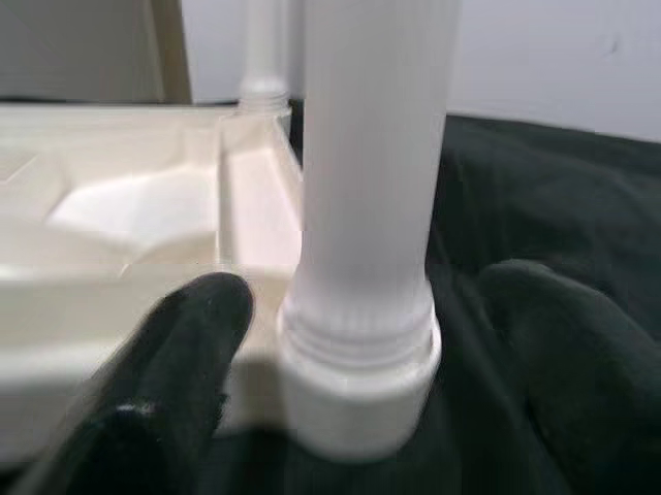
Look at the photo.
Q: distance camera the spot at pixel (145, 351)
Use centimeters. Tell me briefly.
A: The depth is 6.5cm.
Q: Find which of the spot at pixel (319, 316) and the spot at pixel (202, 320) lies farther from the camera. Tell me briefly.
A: The spot at pixel (319, 316) lies farther out.
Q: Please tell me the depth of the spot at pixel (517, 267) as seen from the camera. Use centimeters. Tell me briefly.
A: Maybe 9.3cm.
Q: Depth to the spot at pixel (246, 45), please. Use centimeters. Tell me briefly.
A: Around 42.0cm.
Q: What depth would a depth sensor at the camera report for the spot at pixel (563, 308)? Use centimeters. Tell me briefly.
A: 7.4cm from the camera.
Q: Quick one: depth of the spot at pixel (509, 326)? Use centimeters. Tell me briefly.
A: Depth: 8.6cm.
